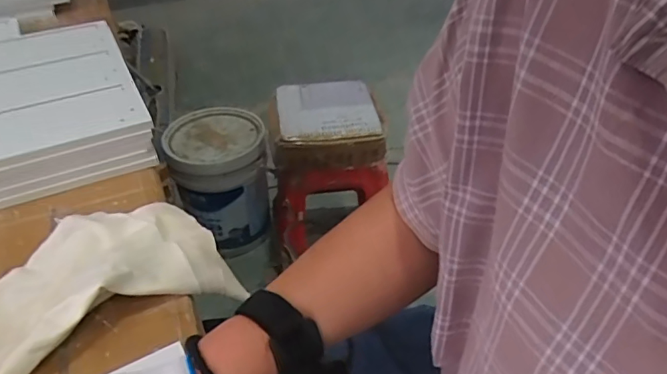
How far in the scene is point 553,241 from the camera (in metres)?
0.23

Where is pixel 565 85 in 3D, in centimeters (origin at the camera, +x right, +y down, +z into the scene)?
(9.8, -4.3, 21.7)

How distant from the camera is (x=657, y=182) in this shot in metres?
0.19

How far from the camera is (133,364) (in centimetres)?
42.3

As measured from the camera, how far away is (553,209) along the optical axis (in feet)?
0.75

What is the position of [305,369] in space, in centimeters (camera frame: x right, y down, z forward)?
(-2.0, 12.9, 36.1)

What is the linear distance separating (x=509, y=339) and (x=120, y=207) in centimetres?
49.7

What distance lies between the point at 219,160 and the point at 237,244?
0.35 meters

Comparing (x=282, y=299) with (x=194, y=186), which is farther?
(x=194, y=186)

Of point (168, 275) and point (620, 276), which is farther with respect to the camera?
point (168, 275)

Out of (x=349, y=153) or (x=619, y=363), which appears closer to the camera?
(x=619, y=363)

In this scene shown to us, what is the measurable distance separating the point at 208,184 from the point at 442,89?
4.323 feet

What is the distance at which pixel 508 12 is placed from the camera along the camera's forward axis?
0.24 m

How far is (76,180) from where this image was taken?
0.63 metres

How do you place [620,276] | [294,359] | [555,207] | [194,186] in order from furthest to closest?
[194,186], [294,359], [555,207], [620,276]

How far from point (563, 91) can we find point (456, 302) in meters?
0.17

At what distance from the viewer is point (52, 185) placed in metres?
0.62

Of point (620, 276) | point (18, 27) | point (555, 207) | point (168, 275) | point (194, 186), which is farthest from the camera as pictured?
point (194, 186)

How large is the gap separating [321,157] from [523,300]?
1.06 meters

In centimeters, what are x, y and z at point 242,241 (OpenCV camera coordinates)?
(-30.7, 18.2, 172.0)

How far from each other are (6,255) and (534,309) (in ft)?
1.81

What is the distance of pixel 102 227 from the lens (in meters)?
0.54

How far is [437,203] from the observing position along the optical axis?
343mm
